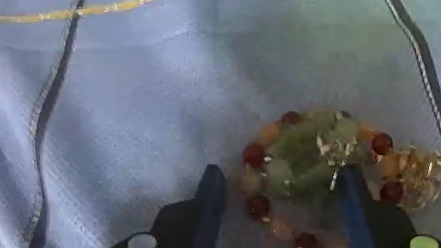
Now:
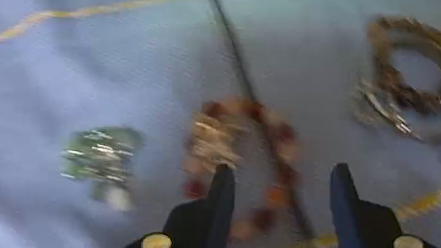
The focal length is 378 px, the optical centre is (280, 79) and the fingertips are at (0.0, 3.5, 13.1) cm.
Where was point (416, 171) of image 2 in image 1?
out of view
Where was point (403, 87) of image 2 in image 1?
out of view
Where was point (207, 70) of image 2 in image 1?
[395, 81]
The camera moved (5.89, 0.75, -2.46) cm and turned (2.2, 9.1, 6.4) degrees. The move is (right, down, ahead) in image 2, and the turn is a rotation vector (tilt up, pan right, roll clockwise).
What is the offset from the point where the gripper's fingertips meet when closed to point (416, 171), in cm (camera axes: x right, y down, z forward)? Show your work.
Same point in image 1: out of view, so can't triangulate
Depth ≈ 15.8 cm
Right of the camera ≈ 6.1 cm
Down from the camera ≈ 4.2 cm
Offset = (right, down, depth) - fingertips = (6.1, 4.2, 15.8) - (0.0, 3.5, 13.1) = (6.1, 0.7, 2.7) cm
Between the fingers? no
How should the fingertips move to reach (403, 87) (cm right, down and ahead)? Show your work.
Same point in image 1: out of view, so can't triangulate
Depth ≈ 17.7 cm
Right of the camera ≈ 6.0 cm
Down from the camera ≈ 0.4 cm
Offset = (right, down, depth) - fingertips = (6.0, 0.4, 17.7) - (0.0, 3.5, 13.1) = (6.0, -3.1, 4.6) cm
Between the fingers? no
